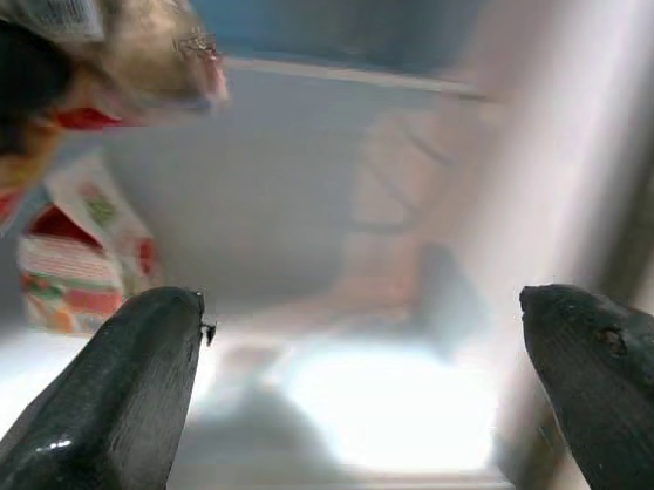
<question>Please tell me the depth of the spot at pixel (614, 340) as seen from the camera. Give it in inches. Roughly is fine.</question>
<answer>approx. 3 inches</answer>
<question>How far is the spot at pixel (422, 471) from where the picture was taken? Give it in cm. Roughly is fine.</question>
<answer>approx. 25 centimetres</answer>
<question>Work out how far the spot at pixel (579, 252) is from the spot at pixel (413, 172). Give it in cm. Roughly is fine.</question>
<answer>approx. 20 centimetres</answer>
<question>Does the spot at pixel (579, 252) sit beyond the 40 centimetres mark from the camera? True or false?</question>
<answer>false</answer>
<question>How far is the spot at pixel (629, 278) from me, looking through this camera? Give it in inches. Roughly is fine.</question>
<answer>approx. 7 inches</answer>
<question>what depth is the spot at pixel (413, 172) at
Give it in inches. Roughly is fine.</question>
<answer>approx. 15 inches</answer>
